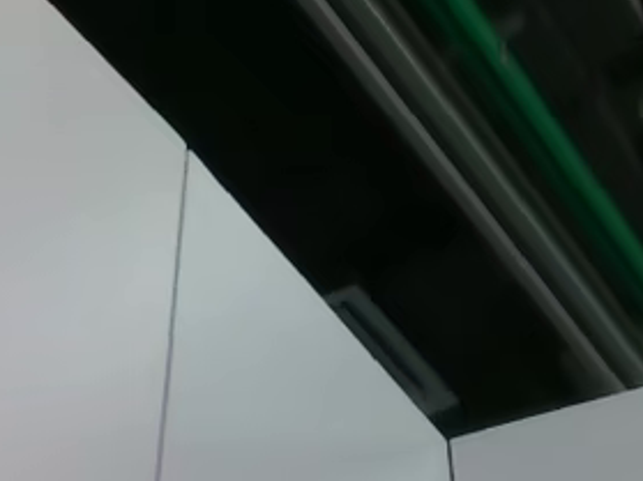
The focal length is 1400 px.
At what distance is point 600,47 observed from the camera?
309.2cm

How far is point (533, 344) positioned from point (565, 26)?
76.6cm

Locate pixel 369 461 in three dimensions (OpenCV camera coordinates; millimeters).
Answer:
(36, 163, 1045)

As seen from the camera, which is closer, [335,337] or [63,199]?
[63,199]

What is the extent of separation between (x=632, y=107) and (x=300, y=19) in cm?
103.8

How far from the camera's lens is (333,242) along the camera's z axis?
3051mm

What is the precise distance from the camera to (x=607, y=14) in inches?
118.78

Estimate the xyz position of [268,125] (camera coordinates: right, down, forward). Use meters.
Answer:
(-0.106, -0.229, 2.779)

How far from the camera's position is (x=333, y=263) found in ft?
10.182

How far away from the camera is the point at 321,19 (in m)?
2.544

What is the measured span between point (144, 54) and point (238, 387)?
1808mm

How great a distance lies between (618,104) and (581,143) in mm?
212

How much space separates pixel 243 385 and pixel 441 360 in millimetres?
2504

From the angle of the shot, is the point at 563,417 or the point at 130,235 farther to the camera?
the point at 563,417

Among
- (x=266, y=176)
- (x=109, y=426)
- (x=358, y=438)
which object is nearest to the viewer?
(x=109, y=426)

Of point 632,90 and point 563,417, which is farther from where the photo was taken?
point 632,90

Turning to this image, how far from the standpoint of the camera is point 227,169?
112.73 inches

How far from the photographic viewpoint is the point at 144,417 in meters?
0.775

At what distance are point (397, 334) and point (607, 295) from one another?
0.510 metres

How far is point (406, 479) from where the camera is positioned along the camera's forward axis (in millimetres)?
1098

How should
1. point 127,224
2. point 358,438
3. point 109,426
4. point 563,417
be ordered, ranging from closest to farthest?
point 109,426 → point 127,224 → point 358,438 → point 563,417

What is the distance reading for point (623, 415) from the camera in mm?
1170

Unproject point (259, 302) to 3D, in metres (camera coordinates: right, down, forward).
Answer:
(-0.043, 0.043, 0.976)
